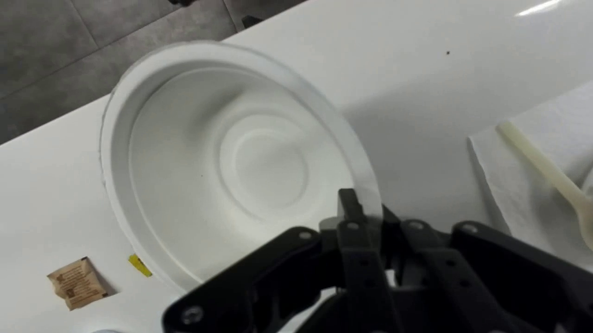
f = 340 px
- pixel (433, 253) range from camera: 10.4 centimetres
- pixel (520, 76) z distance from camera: 26.6 centimetres
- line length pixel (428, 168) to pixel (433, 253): 20.9 centimetres
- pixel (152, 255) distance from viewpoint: 20.3 centimetres
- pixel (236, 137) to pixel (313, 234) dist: 10.5 centimetres
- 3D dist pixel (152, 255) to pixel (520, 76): 29.5 centimetres
